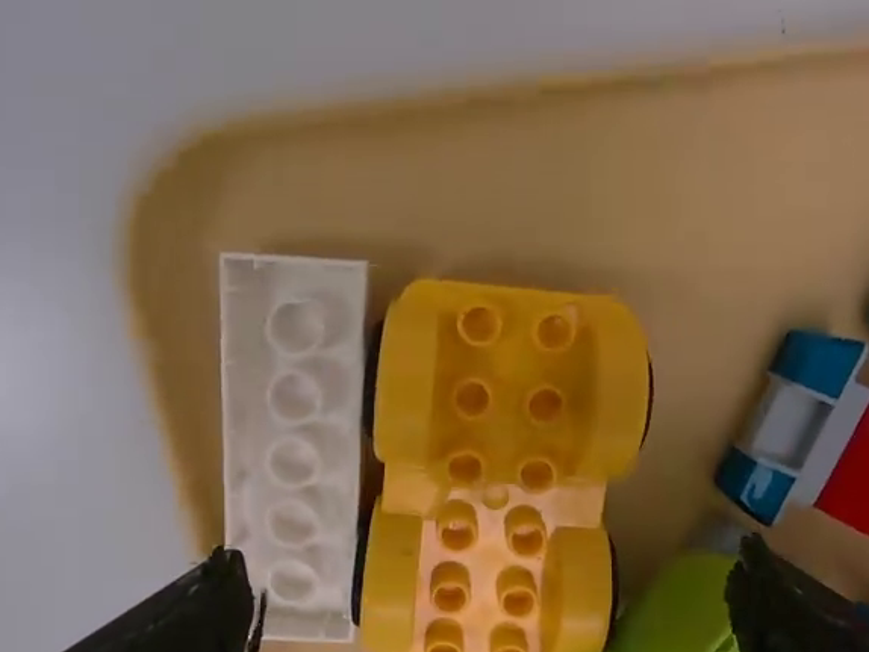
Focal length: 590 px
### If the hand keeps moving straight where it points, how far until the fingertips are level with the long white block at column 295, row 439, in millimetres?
47 millimetres.

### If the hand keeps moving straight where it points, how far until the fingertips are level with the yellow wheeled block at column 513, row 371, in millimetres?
45 millimetres.

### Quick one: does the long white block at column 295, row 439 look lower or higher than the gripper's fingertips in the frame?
Higher.

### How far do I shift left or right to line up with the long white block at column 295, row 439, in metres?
Left 0.043 metres.

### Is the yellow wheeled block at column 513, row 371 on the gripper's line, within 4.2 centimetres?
Yes.

